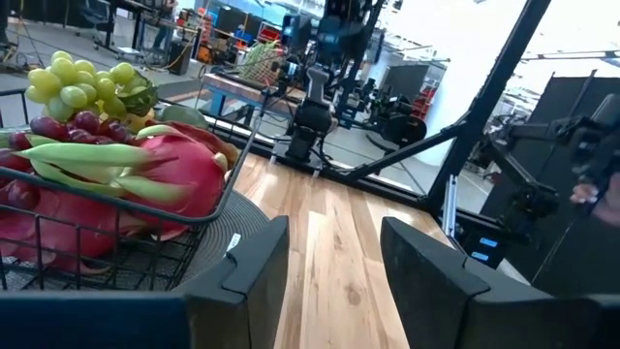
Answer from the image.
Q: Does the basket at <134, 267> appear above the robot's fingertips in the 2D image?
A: No.
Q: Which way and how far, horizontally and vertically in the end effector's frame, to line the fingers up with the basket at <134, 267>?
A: Left: 18.5 centimetres / down: 13.1 centimetres.
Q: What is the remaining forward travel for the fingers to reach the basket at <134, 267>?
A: 15.9 centimetres.
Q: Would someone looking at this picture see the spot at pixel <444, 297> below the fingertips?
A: Yes.
